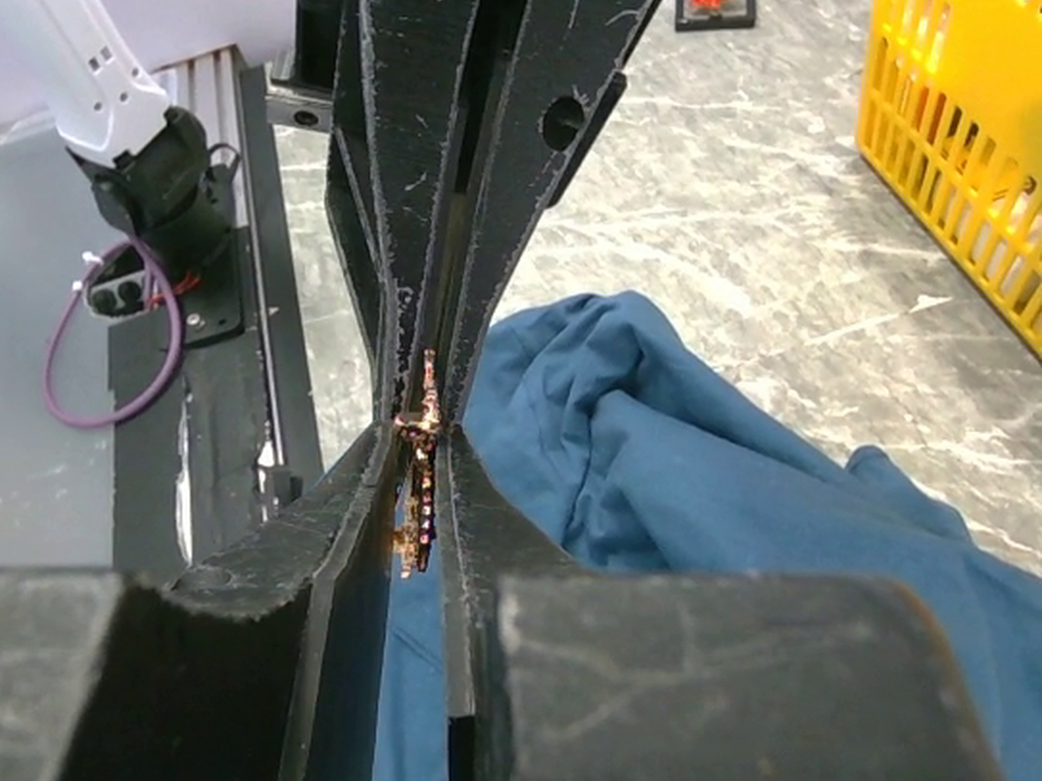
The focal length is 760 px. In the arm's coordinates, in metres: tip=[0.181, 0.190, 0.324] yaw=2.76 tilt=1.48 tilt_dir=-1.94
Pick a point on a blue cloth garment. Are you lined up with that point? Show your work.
Blue cloth garment: pixel (630, 451)
Where the gripper would land if lowered straight down: (548, 710)
Error right in the image ≈ 0.058 m
Error up in the image ≈ 0.116 m
Image right, in the arm's axes = (cos(yaw), sin(yaw)) = (cos(2.76), sin(2.76)) = (-0.928, 0.372)
Image up, in the arm's axes = (-sin(yaw), cos(yaw)) = (-0.372, -0.928)
Move = error right × image right + error up × image up = 0.058 × (-0.928, 0.372) + 0.116 × (-0.372, -0.928) = (-0.097, -0.086) m
Target = tip + move = (0.181, 0.190) + (-0.097, -0.086) = (0.084, 0.104) m
Distance to move = √((-0.097)² + (-0.086)²) = 0.130 m
Lined up (within 0.02 m)? 0.130 ≥ 0.02, so no
